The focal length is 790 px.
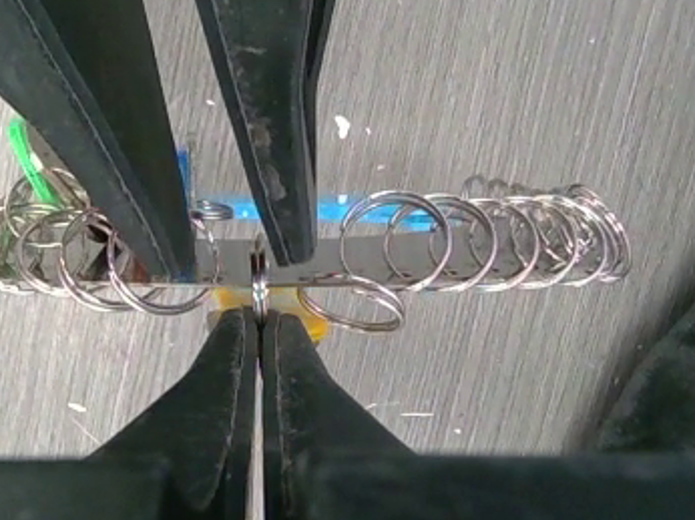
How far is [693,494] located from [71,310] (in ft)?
1.167

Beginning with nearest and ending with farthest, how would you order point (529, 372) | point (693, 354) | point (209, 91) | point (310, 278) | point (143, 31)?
point (143, 31), point (310, 278), point (209, 91), point (693, 354), point (529, 372)

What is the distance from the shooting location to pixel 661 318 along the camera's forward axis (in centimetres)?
43.6

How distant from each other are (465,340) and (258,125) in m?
0.321

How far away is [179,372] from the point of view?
0.380m

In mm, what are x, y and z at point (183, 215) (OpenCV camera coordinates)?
(-28, -8, 134)

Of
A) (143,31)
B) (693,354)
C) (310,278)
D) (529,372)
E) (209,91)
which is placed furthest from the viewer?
(529,372)

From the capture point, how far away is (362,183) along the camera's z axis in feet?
1.255

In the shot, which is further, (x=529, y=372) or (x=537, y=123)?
(x=529, y=372)

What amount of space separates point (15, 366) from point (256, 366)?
0.934 ft

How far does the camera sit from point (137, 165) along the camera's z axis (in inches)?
4.47

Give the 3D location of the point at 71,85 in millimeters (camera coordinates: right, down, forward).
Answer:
(-35, -22, 97)

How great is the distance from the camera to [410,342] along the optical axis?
406 mm

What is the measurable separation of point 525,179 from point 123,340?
0.212 m

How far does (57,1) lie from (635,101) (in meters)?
0.365

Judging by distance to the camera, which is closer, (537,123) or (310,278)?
(310,278)

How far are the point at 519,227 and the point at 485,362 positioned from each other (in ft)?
0.842

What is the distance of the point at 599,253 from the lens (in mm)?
176

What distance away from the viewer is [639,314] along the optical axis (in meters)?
0.433

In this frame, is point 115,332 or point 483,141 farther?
point 483,141

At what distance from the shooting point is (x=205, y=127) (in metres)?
0.358

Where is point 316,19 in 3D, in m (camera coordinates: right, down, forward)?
(-0.004, -0.029, 0.095)

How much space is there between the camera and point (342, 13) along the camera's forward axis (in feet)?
1.188
